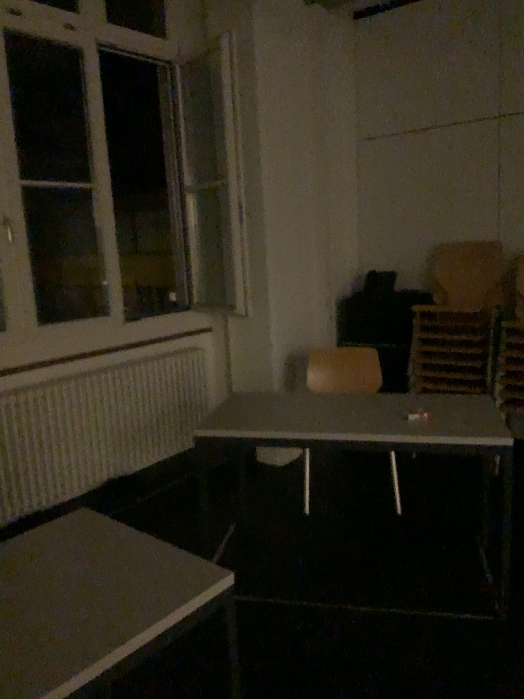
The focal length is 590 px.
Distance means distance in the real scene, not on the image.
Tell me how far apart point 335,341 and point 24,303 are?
2156mm

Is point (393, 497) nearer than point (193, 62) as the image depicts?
Yes

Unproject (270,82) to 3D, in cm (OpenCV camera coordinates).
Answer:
(6, -156, 353)

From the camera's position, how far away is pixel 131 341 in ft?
11.5

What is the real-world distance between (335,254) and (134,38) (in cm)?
192

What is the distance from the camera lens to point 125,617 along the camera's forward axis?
1.18 meters

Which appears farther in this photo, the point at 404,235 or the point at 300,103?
the point at 404,235

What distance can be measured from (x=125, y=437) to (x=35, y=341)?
752mm

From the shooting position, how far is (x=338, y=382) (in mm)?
3420

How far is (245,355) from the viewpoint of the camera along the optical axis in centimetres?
381

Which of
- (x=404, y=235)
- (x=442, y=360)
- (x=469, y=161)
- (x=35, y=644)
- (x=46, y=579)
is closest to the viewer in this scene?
(x=35, y=644)

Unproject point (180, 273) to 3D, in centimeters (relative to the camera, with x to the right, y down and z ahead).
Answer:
(-53, -45, 388)

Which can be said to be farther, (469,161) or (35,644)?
(469,161)

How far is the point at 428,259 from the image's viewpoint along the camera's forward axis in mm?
4082

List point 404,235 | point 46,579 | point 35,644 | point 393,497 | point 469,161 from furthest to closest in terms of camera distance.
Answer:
1. point 404,235
2. point 469,161
3. point 393,497
4. point 46,579
5. point 35,644

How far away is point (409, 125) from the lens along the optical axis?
403 cm

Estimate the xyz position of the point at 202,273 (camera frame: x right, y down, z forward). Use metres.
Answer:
(-0.38, -0.44, 3.80)

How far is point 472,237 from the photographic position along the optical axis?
3.88 m

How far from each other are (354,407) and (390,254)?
187 centimetres

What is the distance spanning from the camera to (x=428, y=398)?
274cm

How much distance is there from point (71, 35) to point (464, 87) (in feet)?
7.86

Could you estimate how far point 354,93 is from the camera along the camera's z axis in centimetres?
423

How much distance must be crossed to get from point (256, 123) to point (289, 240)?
0.77 m
